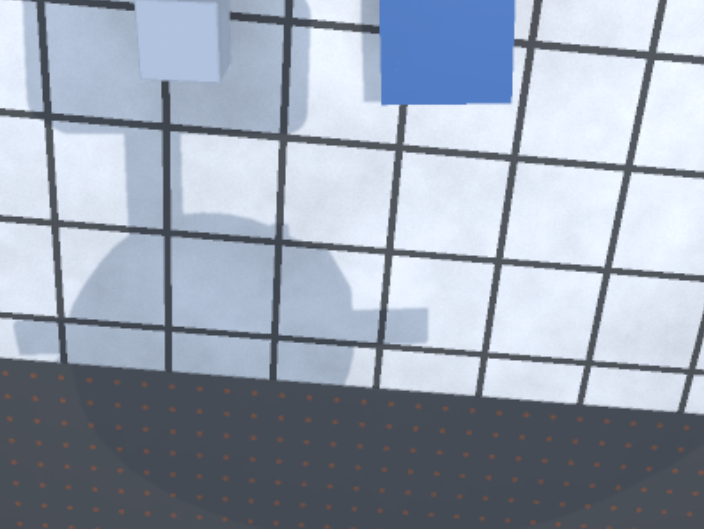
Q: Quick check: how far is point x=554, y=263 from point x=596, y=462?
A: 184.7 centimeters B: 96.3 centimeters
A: B
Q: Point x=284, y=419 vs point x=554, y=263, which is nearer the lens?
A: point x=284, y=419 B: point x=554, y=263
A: B
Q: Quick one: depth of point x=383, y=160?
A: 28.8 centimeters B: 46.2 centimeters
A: B
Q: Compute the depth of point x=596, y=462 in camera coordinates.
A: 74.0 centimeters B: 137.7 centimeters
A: B
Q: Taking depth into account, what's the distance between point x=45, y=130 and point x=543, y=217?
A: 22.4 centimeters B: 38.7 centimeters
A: A
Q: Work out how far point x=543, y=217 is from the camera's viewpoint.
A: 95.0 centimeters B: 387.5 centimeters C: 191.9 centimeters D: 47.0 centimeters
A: D
